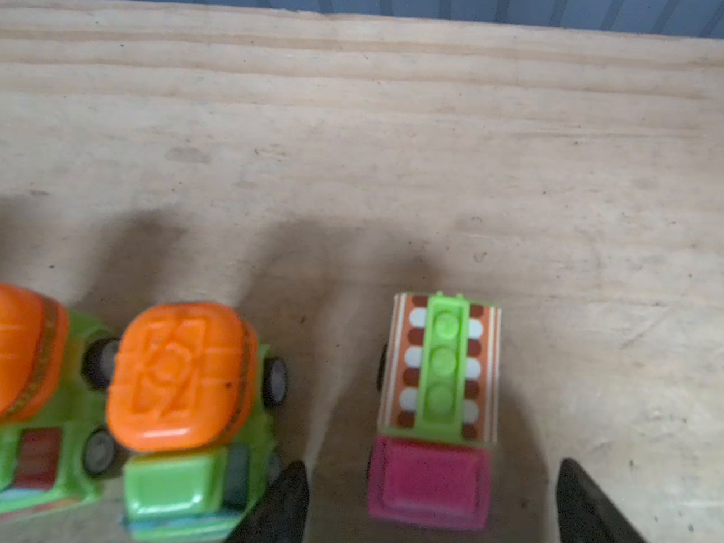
**Give the depth of pixel (190,141) relative to the camera.**
About 15.6cm

**how far is pixel (136,300) from pixel (3,435) in real life**
About 4.6cm

**Tell me whether pixel (411,436) is closer to the camera than pixel (275,173). Reply YES or NO.**
YES

**In this picture, how far from the camera is pixel (444,261)?**
About 12.3cm

